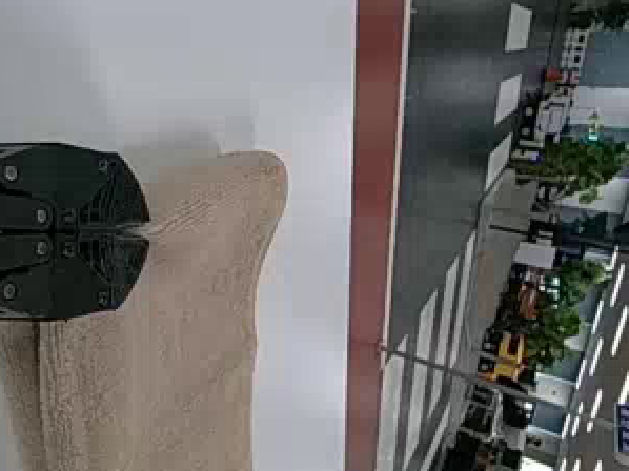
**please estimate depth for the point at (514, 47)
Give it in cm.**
628.8 centimetres

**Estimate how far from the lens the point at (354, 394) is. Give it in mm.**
3341 millimetres

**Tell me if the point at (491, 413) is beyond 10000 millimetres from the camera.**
no

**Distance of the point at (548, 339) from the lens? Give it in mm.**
9923 millimetres

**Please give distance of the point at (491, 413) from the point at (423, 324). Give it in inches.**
181.3 inches

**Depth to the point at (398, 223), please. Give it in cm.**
345.3 centimetres

